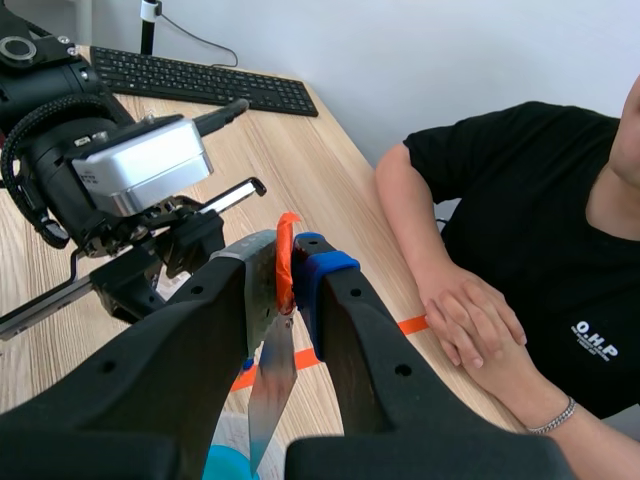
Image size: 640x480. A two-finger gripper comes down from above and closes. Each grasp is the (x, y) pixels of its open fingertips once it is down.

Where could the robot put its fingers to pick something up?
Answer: [[205, 201], [256, 239]]

